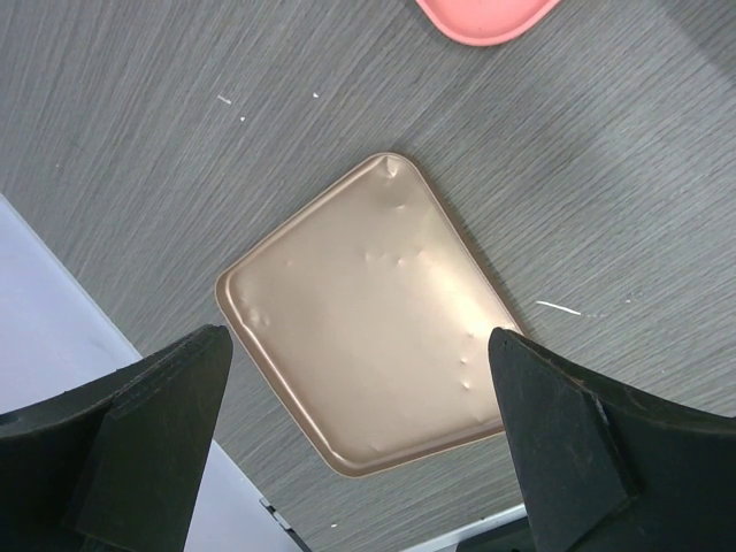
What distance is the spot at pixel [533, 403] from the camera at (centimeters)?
11.1 centimeters
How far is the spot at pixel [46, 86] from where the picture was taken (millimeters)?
348 millimeters
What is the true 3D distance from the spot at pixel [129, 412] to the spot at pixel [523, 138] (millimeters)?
217 millimeters
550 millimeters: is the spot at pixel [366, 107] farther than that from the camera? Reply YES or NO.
NO
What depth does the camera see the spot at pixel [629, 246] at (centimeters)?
23.0 centimeters
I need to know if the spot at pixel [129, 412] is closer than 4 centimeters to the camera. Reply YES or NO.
NO
